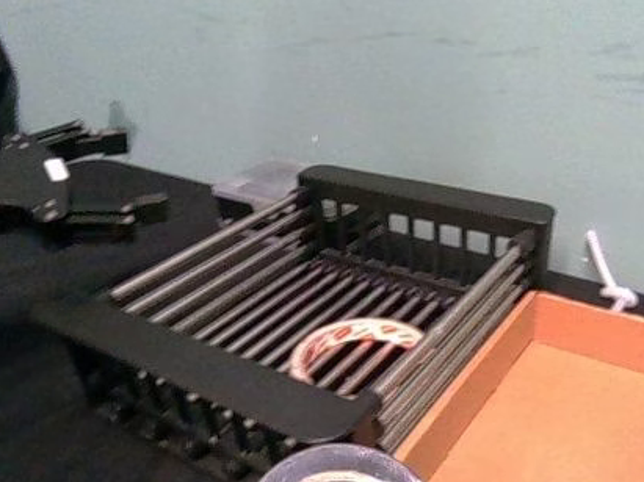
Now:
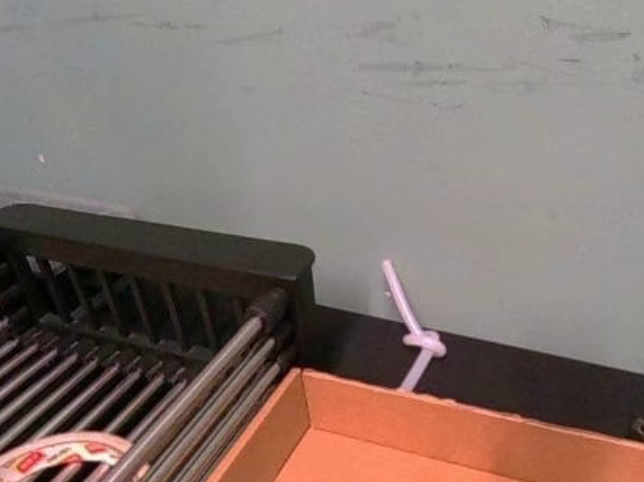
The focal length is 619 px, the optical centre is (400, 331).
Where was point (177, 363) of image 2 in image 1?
[430, 288]
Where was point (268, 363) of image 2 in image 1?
[515, 285]
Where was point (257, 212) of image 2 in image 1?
[488, 187]
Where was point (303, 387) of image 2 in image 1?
[536, 306]
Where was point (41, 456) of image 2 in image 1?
[350, 331]
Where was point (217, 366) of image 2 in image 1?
[496, 271]
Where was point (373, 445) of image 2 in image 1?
[582, 357]
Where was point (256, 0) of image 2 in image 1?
[523, 25]
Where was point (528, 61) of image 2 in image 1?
out of view
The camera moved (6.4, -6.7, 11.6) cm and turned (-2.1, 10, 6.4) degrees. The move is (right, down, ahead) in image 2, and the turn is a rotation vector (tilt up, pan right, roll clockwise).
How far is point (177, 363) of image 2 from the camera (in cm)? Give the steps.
In image 1: (430, 288)
Lens distortion: small
Without the rotation = (430, 288) rotated by (2.1, -10, -6.4) degrees = (315, 268)
Parallax in x = 315 - 177 = 138 px
Pixels from centre = 315 - 400 = -85 px
Depth = (focal length × move right - pixels from centre × move ahead) / parallax = (619 × 6.4 - (-85) × 11.6) / 138 = (3961.6 - (-986)) / 138 = 4947.6 / 138 = 35.9 cm
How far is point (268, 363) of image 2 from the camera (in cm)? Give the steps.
In image 1: (515, 285)
Lens distortion: small
Without the rotation = (515, 285) rotated by (2.1, -10, -6.4) degrees = (399, 257)
Parallax in x = 399 - 268 = 131 px
Pixels from centre = 399 - 400 = -1 px
Depth = (focal length × move right - pixels from centre × move ahead) / parallax = (619 × 6.4 - (-1) × 11.6) / 131 = (3961.6 - (-11.6)) / 131 = 3973.2 / 131 = 30.3 cm
